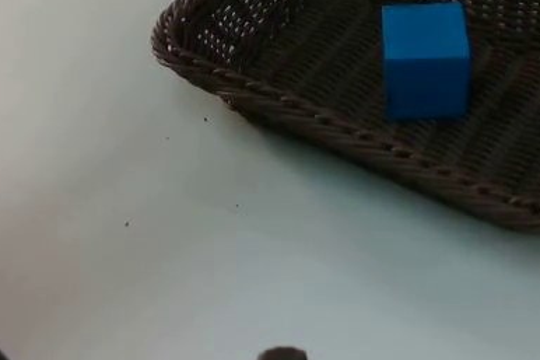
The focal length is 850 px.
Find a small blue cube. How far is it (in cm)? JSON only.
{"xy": [427, 72], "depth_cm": 49.7}
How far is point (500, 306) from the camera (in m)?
0.45
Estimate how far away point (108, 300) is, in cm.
46.9
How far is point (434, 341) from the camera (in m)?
0.44
